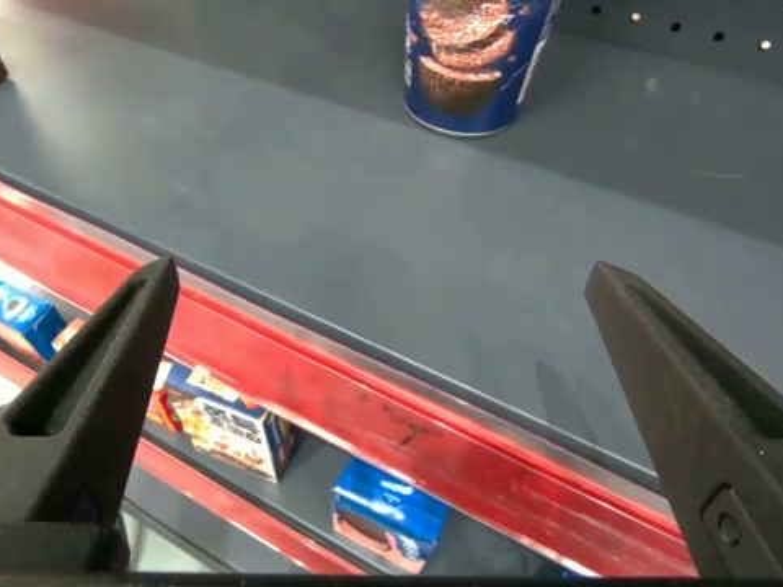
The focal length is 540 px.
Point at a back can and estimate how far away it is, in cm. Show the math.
Location: (475, 39)
Edges: (405, 68), (532, 68)
Size in the image = 532 − 405 = 127 px
True size ≈ 6.1 cm
Depth = focal length × true size / size in the image = 540 × 6.1 / 127 = 25.9 cm
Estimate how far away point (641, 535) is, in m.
0.168
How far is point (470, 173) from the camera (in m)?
0.258
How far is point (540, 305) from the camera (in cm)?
21.3
